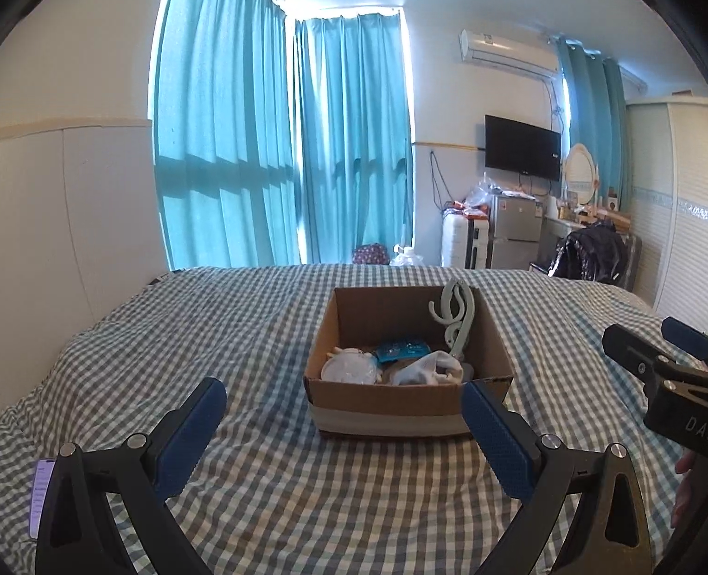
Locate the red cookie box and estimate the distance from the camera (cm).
Not found.
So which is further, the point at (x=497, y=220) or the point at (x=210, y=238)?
The point at (x=497, y=220).
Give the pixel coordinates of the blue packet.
(x=402, y=349)
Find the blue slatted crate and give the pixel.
Can't see any blue slatted crate.
